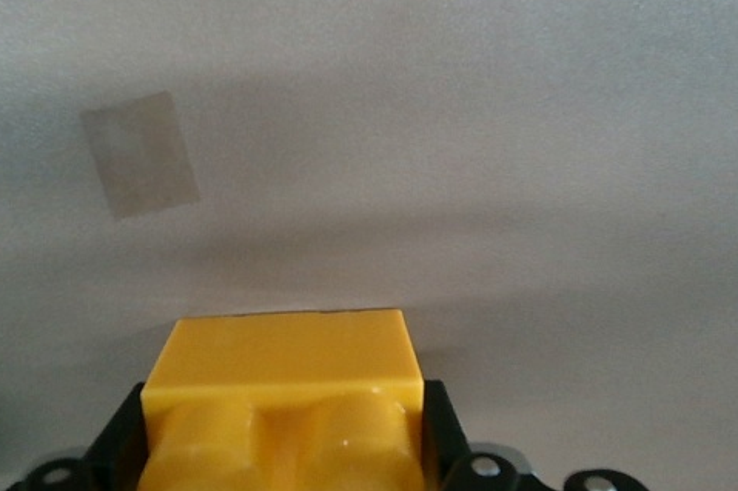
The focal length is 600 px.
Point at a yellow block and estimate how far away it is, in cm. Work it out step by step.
Pixel: (278, 405)
Edges: (147, 426), (419, 426)
Size in the image = 419 - 147 = 272 px
Actual size ≈ 6.3 cm
Distance from the camera = focal length · actual size / size in the image = 600 · 6.3 / 272 = 13.9 cm
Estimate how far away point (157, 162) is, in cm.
16.0
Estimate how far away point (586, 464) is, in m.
0.186
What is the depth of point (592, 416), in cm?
18.3
